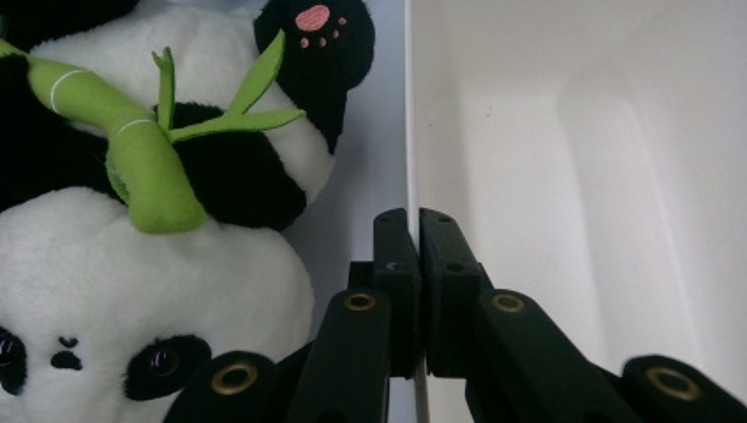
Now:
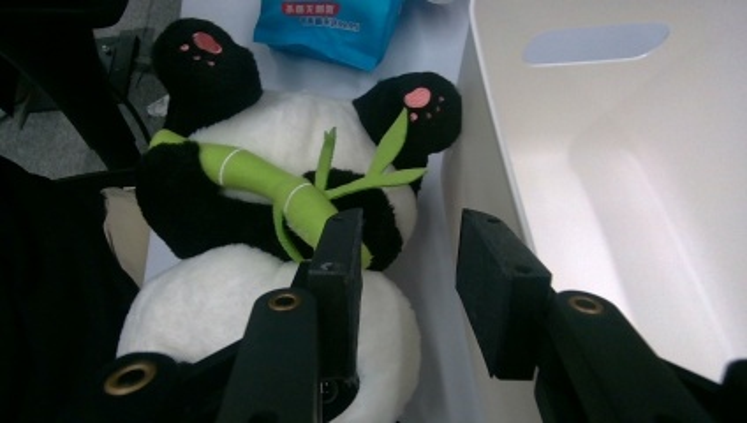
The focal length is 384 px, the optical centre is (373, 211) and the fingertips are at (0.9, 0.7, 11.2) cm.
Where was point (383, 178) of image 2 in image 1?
[243, 119]
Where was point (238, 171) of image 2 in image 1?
[72, 98]
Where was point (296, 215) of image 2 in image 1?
[116, 157]
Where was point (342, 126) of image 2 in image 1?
[227, 50]
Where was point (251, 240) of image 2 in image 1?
[98, 184]
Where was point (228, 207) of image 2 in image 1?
[75, 141]
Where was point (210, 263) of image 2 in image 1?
[31, 210]
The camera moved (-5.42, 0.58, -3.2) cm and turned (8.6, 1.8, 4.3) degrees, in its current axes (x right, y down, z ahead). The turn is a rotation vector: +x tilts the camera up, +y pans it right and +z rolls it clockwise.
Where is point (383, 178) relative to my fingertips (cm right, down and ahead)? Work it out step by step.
In image 1: (243, 119)
Lens distortion: small
Without the rotation = (243, 119) rotated by (-8.6, -1.8, -4.3) degrees = (228, 188)
Parallax in x = 228 - 383 = -155 px
Pixels from centre = 228 - 373 = -145 px
Depth = (focal length * move right - pixels from centre * move ahead) / parallax = (384 * (-5.42) - (-145) * (-3.2)) / (-155) = (-2081.28 - 464) / (-155) = -2545.28 / (-155) = 16.4 cm
Right of the camera = (x - centre x) * depth / focal length = (383 - 373) * 16.4 / 384 = 0.4 cm
Down from the camera = (y - centre y) * depth / focal length = (178 - 211) * 16.4 / 384 = -1.4 cm
From the fingertips = (right, down, depth) - fingertips = (0.4, -1.4, 16.4) - (0.9, 0.7, 11.2) = (-0.5, -2.1, 5.2) cm
Is that point where the fingertips would close? no
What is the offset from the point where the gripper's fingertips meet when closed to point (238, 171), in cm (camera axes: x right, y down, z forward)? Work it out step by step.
In image 1: (72, 98)
Lens distortion: small
Without the rotation = (72, 98) rotated by (-8.6, -1.8, -4.3) degrees = (55, 179)
Parallax in x = 55 - 238 = -183 px
Pixels from centre = 55 - 373 = -318 px
Depth = (focal length * move right - pixels from centre * move ahead) / parallax = (384 * (-5.42) - (-318) * (-3.2)) / (-183) = (-2081.28 - 1017.6) / (-183) = -3098.88 / (-183) = 16.9 cm
Right of the camera = (x - centre x) * depth / focal length = (238 - 373) * 16.9 / 384 = -5.9 cm
Down from the camera = (y - centre y) * depth / focal length = (171 - 211) * 16.9 / 384 = -1.8 cm
From the fingertips = (right, down, depth) - fingertips = (-5.9, -1.8, 16.9) - (0.9, 0.7, 11.2) = (-6.8, -2.5, 5.7) cm
Is that point where the fingertips would close? no
